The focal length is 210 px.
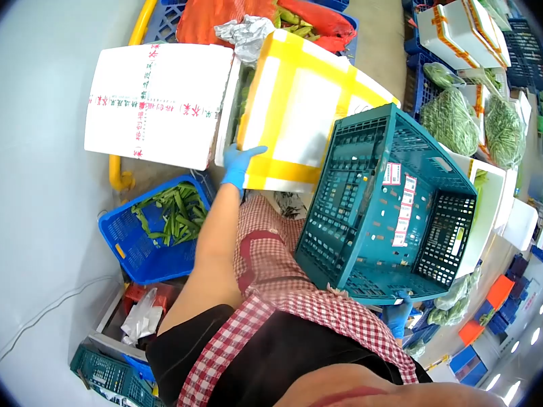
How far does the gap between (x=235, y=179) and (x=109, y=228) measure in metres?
0.967

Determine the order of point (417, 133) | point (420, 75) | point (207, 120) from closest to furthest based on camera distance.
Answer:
point (417, 133) < point (207, 120) < point (420, 75)

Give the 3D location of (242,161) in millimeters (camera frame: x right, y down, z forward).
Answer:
(-72, -103, 504)

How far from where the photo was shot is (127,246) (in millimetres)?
1025

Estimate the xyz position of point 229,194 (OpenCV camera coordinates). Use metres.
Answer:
(-0.092, -0.020, 0.454)

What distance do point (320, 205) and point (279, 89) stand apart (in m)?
0.310

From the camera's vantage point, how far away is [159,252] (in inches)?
48.57

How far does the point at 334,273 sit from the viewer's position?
14.33 inches

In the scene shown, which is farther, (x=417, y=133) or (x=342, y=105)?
(x=342, y=105)

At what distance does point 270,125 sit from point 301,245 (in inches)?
12.46

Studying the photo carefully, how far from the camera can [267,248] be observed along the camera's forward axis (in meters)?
0.519

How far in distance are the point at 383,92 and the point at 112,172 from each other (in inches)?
53.23

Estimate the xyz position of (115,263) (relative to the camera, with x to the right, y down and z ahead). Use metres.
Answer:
(-1.174, 0.457, 1.209)

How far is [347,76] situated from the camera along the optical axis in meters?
0.519

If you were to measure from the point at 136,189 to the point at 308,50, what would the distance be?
1.258 m

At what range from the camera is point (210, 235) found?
394 mm

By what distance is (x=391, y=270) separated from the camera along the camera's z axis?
25.66 inches

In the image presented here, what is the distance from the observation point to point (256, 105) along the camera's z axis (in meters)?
0.480

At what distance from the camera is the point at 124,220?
3.514ft

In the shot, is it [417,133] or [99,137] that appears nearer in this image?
[417,133]

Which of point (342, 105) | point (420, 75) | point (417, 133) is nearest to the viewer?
point (417, 133)

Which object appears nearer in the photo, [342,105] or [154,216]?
[342,105]

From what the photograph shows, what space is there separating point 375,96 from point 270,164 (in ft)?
1.467
